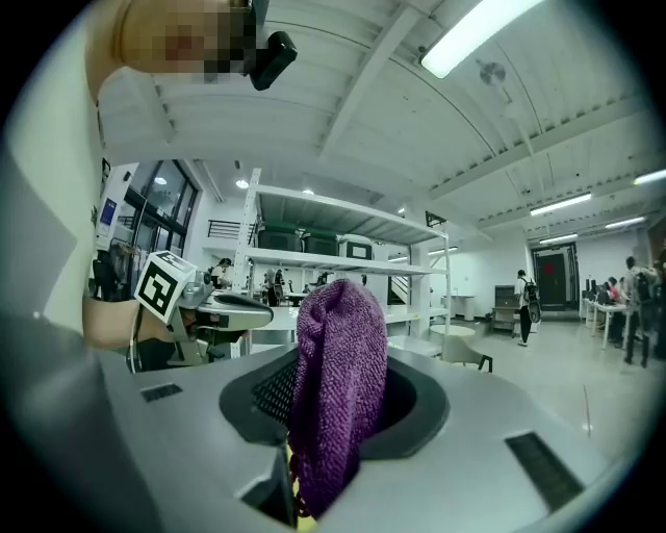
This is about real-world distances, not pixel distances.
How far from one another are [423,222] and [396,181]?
720 mm

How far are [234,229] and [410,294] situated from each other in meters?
7.42

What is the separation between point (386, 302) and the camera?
3.98 m

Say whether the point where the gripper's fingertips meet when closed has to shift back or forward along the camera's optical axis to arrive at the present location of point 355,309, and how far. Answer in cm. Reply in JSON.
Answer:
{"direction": "back", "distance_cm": 2.6}

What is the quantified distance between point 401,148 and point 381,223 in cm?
111.4

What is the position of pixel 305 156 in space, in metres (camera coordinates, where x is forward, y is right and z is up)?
(1.594, -0.346, 1.272)

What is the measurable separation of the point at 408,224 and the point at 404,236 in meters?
0.43

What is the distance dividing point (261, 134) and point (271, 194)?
1.23 metres

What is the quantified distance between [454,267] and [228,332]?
5.99 metres

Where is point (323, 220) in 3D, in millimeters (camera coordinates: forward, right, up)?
(1423, -112, 428)

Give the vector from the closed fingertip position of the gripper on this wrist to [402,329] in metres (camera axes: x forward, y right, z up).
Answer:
(3.493, 1.678, -1.528)

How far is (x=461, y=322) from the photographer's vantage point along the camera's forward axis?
12.177 feet

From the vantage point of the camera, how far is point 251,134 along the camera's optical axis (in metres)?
1.38

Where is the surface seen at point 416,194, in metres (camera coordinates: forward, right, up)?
(2.211, 1.296, 1.147)

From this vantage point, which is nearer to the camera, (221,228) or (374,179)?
(374,179)

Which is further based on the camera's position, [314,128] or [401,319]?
[314,128]

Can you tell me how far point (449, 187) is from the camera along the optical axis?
6.483 ft

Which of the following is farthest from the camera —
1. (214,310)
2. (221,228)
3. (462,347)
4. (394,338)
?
(221,228)

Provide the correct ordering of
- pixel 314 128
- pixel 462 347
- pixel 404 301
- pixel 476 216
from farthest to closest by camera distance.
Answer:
1. pixel 404 301
2. pixel 476 216
3. pixel 314 128
4. pixel 462 347

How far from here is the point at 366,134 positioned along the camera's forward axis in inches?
56.88

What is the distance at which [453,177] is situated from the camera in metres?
1.88

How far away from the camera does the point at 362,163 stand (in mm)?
1881

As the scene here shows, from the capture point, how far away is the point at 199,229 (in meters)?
5.20

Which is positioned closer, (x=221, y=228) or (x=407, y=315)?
(x=407, y=315)

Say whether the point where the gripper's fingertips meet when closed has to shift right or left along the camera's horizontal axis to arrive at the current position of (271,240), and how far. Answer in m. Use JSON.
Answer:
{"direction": "left", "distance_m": 0.427}

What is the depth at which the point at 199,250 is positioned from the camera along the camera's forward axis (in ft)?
17.59

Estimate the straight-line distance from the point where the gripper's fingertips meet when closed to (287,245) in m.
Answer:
1.02
